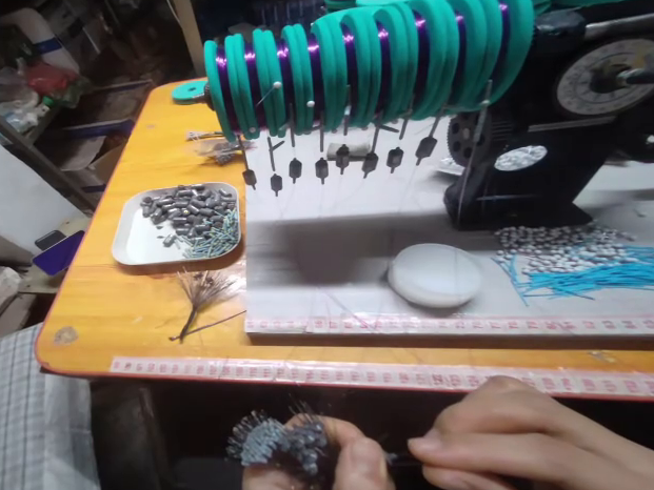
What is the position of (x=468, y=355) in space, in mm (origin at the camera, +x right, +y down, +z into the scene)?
(85, 96, 278)

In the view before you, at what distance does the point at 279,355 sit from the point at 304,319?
40mm

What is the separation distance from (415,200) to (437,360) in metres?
0.18

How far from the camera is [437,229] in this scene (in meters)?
0.33

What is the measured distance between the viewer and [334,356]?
26.5cm

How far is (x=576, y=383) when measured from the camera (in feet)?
0.93

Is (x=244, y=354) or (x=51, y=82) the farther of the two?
(x=51, y=82)

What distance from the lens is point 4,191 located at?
2.152 ft

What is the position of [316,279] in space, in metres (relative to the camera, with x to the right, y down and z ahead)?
(-0.011, 0.037, 0.293)

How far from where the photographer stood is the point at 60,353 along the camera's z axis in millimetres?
246

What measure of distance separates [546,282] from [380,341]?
13.0 cm

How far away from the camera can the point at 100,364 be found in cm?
24.5

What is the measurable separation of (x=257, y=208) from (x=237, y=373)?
19.7cm

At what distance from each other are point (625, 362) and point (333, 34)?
315 mm

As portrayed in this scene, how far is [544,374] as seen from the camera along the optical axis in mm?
284

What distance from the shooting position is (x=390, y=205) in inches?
13.71

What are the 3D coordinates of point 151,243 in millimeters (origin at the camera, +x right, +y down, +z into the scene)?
(-182, -1, 322)

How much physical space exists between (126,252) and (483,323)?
307mm

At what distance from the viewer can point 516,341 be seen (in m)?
0.28
